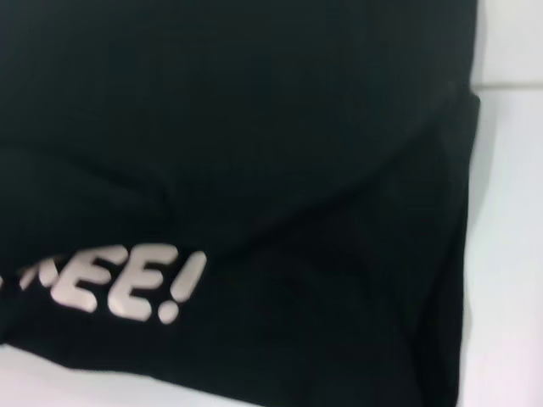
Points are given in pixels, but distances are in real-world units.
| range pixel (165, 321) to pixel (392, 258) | 5.9 inches |
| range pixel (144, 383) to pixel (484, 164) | 9.7 inches |
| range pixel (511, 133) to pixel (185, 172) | 8.7 inches |
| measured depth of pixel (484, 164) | 12.2 inches |
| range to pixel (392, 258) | 11.7 inches |
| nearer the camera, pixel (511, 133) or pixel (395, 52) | Pixel (511, 133) |
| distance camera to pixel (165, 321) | 13.1 inches |
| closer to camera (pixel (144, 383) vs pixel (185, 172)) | Pixel (144, 383) |
